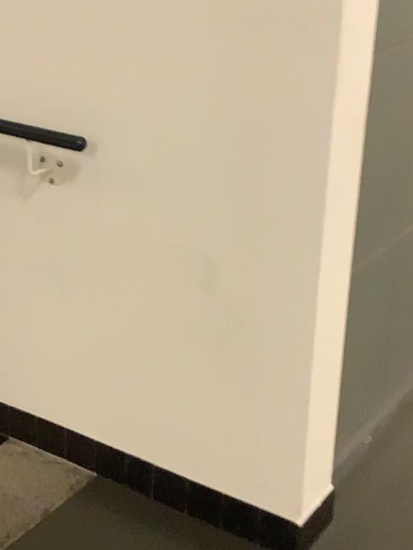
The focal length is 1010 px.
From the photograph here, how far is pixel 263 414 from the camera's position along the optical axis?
7.29 feet

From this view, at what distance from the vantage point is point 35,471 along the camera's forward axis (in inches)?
101

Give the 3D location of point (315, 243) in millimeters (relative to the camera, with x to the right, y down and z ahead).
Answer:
(218, -64, 2023)

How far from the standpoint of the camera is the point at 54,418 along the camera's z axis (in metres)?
2.61

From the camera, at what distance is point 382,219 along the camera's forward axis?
2.49 m

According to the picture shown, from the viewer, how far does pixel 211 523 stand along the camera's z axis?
2.40 m

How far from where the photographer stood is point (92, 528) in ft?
7.81

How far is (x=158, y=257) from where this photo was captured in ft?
7.39

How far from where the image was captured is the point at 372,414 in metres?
2.74

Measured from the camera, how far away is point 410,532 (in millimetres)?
2414
